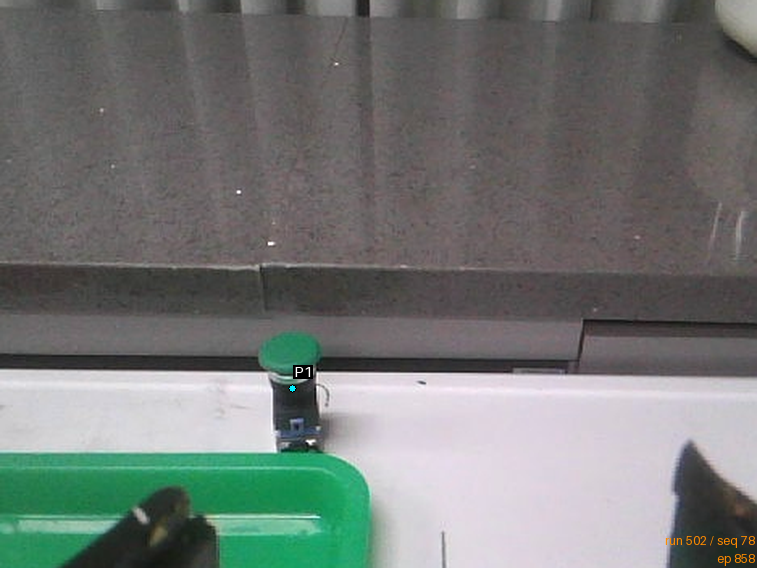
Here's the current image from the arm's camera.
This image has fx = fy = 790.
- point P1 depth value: 49.0 cm
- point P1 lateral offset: Left by 8.5 cm
